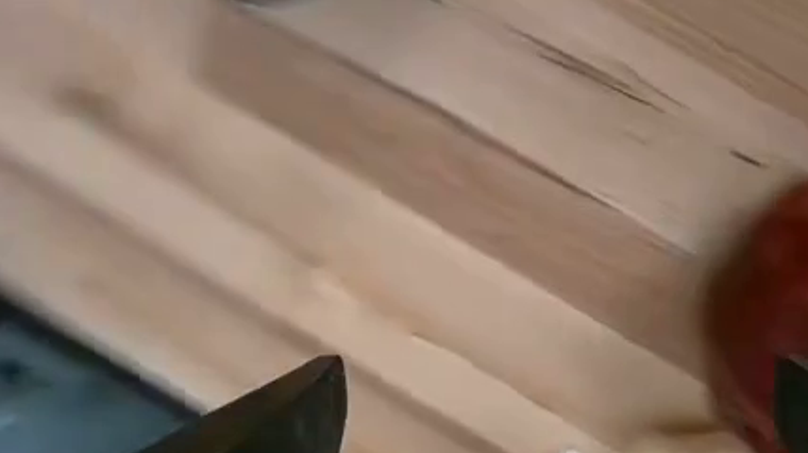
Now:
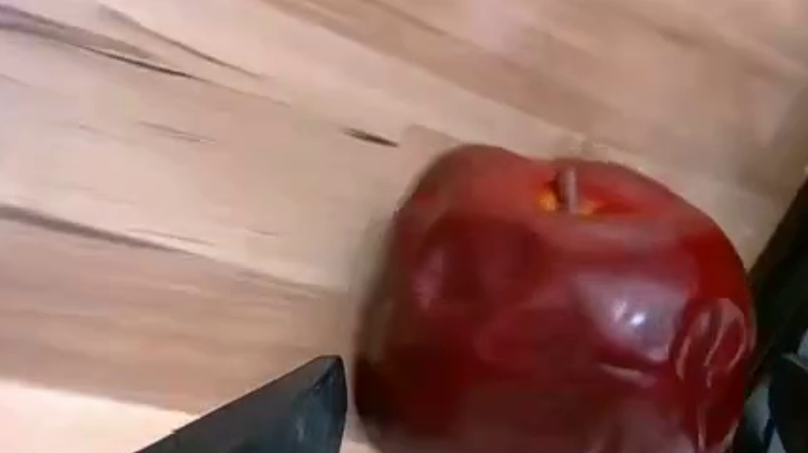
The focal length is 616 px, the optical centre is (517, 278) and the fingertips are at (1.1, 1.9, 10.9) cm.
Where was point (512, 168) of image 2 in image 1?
out of view
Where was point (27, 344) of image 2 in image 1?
[515, 242]
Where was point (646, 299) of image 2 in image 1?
out of view
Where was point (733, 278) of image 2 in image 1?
out of view
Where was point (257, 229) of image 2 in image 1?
[663, 202]
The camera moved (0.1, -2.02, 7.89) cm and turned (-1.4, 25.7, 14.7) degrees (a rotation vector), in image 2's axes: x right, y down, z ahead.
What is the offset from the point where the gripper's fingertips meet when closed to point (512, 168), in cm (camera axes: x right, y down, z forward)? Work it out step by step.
Match in image 1: out of view, so can't triangulate
Depth by eye ~ 11.3 cm
Right of the camera = (x - centre x) * depth / focal length = (512 - 517) * 11.3 / 616 = -0.1 cm
Down from the camera = (y - centre y) * depth / focal length = (168 - 278) * 11.3 / 616 = -2.0 cm
Offset = (right, down, depth) - fingertips = (-0.1, -2.0, 11.3) - (1.1, 1.9, 10.9) = (-1.2, -3.9, 0.4) cm
Is that point where the fingertips would close? no
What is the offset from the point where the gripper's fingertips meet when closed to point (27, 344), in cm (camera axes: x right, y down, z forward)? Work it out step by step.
Match in image 1: (515, 242)
Lens distortion: small
Corrected for the turn = (515, 242) rotated by (1.4, -25.7, -14.7) degrees = (208, 262)
Disparity in x = 208 - 27 = 181 px
Pixels from centre = 208 - 517 = -309 px
Depth = (focal length * move right - pixels from centre * move ahead) / disparity = (616 * 0.1 - (-309) * 7.89) / 181 = (61.6 - (-2438.01)) / 181 = 2499.61 / 181 = 13.8 cm
Right of the camera ~ -11.2 cm
Down from the camera ~ 1.5 cm
Offset = (right, down, depth) - fingertips = (-11.2, 1.5, 13.8) - (1.1, 1.9, 10.9) = (-12.3, -0.4, 2.9) cm
Is that point where the fingertips would close? no
